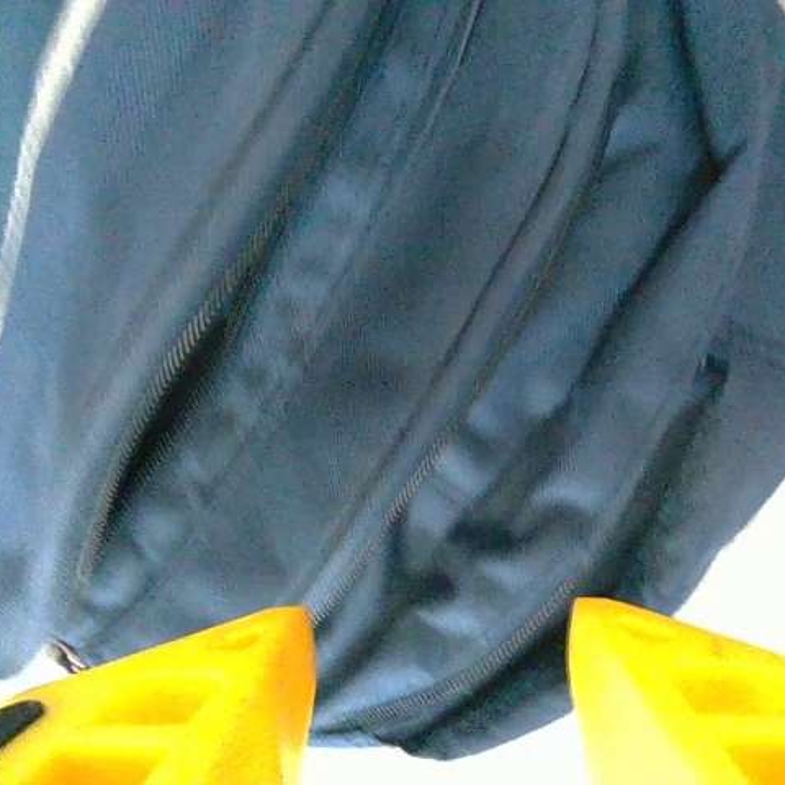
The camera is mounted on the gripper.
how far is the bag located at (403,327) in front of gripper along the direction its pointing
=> The bag located at (403,327) is 0.052 metres ahead.
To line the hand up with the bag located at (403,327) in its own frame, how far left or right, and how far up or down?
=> It's 0.007 metres to the left and 0.029 metres up in the gripper's frame.
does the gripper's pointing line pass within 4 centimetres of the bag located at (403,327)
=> Yes.
